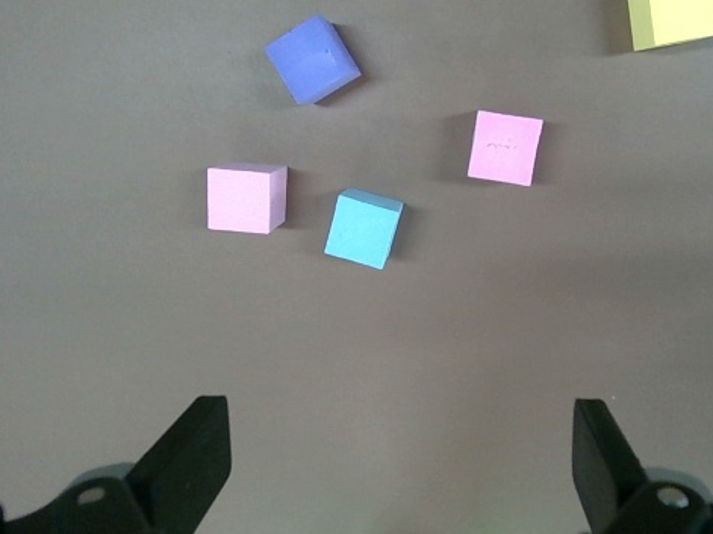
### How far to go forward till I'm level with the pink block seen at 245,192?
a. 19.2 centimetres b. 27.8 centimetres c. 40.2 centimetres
c

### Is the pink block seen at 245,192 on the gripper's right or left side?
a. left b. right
a

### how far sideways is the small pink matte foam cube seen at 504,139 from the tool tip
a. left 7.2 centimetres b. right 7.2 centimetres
b

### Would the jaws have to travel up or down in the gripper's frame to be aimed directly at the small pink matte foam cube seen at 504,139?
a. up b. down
a

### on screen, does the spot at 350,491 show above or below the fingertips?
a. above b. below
b

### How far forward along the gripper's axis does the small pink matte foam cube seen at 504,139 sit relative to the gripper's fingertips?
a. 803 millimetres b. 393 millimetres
b

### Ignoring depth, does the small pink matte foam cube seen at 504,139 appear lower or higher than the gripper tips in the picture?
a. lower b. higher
b

